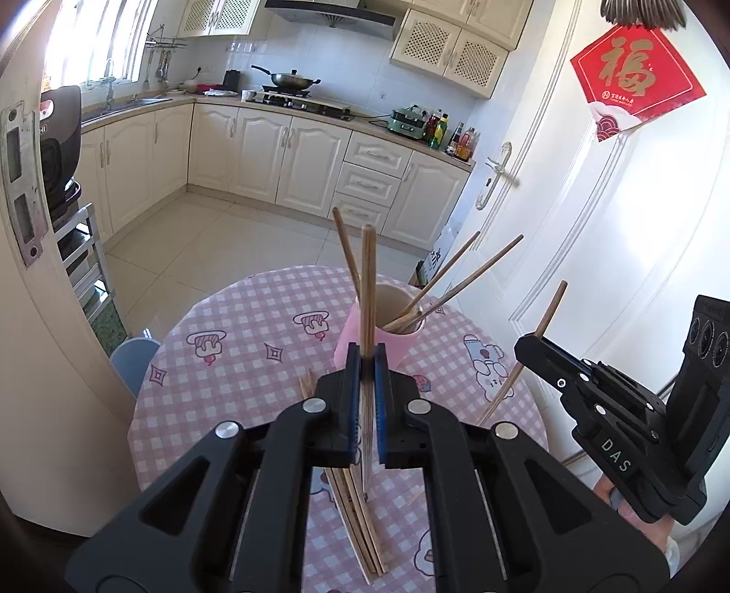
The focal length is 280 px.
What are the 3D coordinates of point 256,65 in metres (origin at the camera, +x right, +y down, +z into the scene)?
(-0.916, -1.775, 1.676)

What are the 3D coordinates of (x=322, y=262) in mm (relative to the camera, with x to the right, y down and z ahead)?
(-269, -110, 1669)

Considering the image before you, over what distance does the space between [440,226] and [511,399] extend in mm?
1687

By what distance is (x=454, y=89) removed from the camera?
1744 millimetres

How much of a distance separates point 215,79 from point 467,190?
2.296 meters

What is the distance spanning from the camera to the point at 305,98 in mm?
1592

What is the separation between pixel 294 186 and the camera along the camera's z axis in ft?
5.999

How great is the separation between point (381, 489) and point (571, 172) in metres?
0.695

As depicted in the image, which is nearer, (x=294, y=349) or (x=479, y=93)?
(x=294, y=349)

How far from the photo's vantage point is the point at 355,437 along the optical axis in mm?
71

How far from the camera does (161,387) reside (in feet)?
0.773

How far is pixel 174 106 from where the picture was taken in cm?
123.5

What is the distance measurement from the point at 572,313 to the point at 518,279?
191mm

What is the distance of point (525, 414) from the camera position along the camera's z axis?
360 mm

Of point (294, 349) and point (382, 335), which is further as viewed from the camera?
point (294, 349)

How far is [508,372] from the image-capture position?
42.5 cm

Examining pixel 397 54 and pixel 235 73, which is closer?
pixel 397 54
